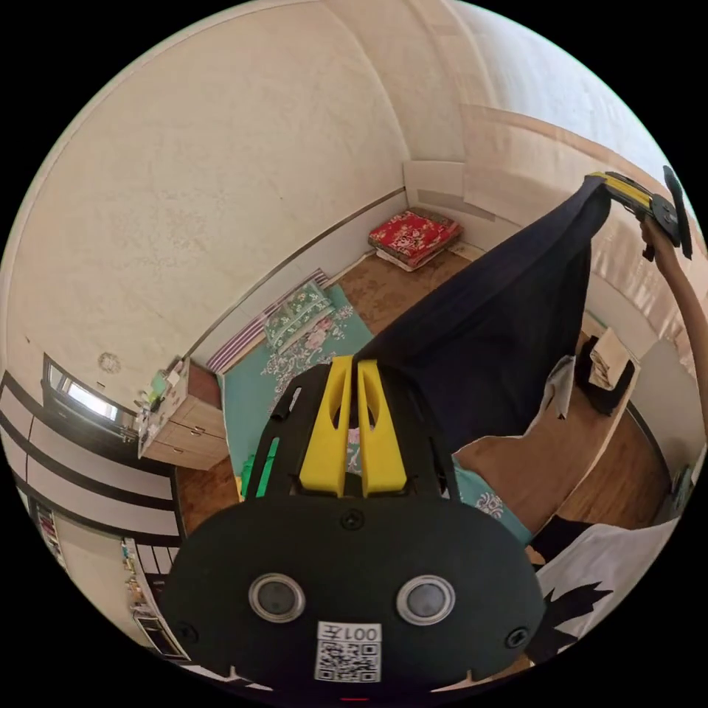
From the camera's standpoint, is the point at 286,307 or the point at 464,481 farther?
the point at 286,307

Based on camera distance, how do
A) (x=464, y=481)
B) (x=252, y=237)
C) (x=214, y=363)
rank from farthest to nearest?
1. (x=214, y=363)
2. (x=252, y=237)
3. (x=464, y=481)

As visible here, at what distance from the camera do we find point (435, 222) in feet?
5.469

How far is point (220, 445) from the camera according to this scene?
217.4cm

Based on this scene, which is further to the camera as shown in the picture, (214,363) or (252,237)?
(214,363)

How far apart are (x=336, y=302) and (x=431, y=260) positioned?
101.0 centimetres

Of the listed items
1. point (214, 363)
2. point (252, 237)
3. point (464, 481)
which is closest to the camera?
point (464, 481)

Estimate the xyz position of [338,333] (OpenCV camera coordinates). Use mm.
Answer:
(-157, -222, 1739)

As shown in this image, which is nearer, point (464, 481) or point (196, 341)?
point (464, 481)

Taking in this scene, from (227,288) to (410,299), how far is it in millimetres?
1706

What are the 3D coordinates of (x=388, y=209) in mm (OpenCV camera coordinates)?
(366, -1736, 2000)

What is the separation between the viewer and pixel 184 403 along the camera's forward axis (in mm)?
1563

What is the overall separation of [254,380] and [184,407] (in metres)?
0.798

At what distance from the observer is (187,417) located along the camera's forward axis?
1.676 metres

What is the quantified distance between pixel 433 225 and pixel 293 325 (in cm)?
164.2

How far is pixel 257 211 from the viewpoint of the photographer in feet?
4.569

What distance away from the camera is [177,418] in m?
1.595

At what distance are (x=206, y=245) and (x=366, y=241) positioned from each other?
1659 mm

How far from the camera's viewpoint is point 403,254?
169.9 cm

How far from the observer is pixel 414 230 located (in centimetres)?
173.4

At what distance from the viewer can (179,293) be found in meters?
1.422

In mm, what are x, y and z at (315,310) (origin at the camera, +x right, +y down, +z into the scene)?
(-378, -448, 1838)

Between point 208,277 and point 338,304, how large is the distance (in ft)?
4.171
